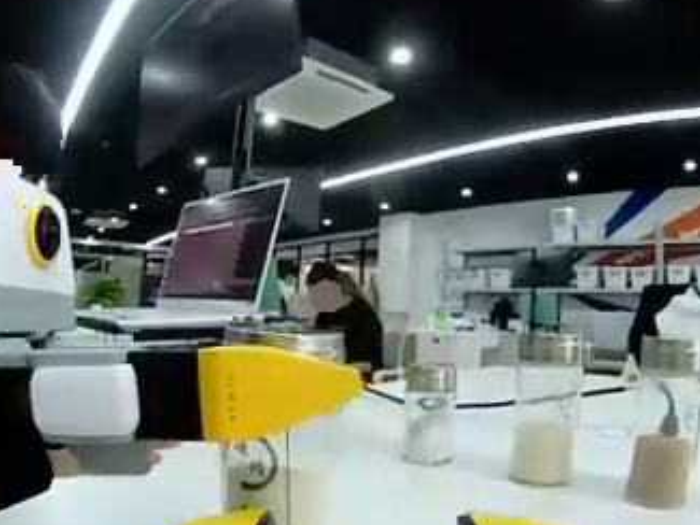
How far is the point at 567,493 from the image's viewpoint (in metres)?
0.283

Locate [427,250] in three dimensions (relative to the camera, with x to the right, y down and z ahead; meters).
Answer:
(1.044, -0.168, 6.081)

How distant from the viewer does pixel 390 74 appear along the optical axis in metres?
3.619

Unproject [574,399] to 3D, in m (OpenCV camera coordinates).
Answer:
(0.172, 0.102, 0.306)

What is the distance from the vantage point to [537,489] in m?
0.296

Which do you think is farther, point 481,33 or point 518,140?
point 518,140

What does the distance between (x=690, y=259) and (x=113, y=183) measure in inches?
286.29

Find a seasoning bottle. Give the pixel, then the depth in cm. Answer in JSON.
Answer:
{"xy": [261, 480], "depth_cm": 13.7}

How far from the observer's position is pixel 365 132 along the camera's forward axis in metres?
4.791

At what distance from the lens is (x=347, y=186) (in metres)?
5.856

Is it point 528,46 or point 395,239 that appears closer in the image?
point 528,46

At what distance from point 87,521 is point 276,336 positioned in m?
0.200

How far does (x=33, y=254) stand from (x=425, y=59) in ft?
12.126

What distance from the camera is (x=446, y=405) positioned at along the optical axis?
0.374 meters

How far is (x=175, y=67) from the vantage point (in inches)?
35.38

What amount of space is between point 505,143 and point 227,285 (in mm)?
3947

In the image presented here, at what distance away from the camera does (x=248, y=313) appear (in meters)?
0.710
